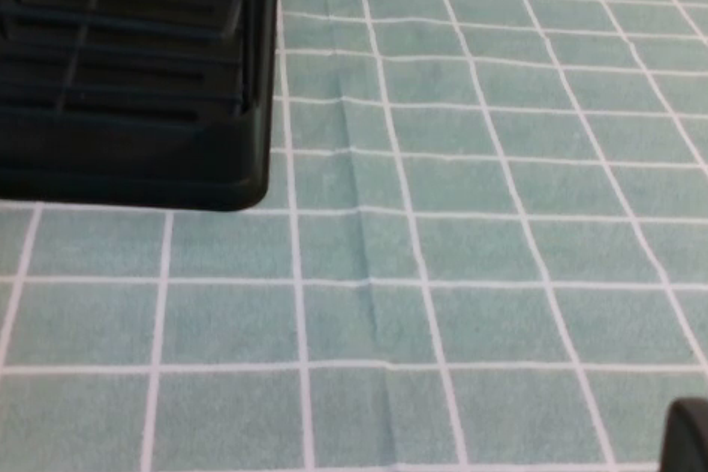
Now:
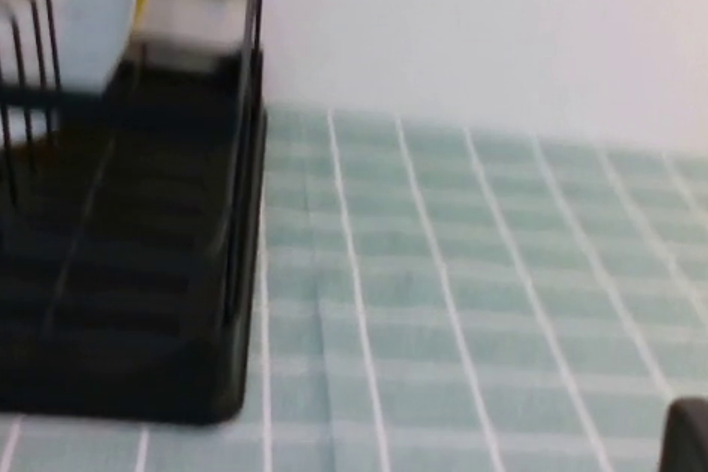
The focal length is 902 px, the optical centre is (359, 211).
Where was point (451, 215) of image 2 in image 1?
[479, 10]
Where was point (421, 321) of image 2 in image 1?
[449, 110]
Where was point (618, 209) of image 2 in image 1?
[658, 0]
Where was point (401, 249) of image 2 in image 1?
[427, 43]
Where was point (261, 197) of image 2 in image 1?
out of view
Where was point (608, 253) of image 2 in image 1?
[646, 43]
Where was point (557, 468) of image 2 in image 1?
[593, 240]
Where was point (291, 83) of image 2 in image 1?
out of view
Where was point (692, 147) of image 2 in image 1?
out of view
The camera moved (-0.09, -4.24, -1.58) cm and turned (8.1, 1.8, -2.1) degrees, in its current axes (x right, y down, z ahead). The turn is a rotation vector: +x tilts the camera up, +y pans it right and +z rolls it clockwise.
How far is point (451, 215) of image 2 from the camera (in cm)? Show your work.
In image 1: (479, 10)
Lens distortion: small
Without the rotation = (479, 10) rotated by (-8.1, -1.8, 2.1) degrees = (453, 145)
Shift in y = 145 - 215 = -70 px
Pixels from centre = 145 - 211 = -66 px
Depth = (focal length * move down - pixels from centre * move ahead) / shift = (902 * (-4.24) - (-66) * (-1.58)) / (-70) = (-3824.48 - 104.28) / (-70) = -3928.76 / (-70) = 56.1 cm
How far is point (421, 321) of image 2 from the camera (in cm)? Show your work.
In image 1: (449, 110)
Lens distortion: small
Without the rotation = (449, 110) rotated by (-8.1, -1.8, 2.1) degrees = (421, 241)
Shift in y = 241 - 321 = -80 px
Pixels from centre = 241 - 211 = 30 px
Depth = (focal length * move down - pixels from centre * move ahead) / shift = (902 * (-4.24) - 30 * (-1.58)) / (-80) = (-3824.48 - (-47.4)) / (-80) = -3777.08 / (-80) = 47.2 cm
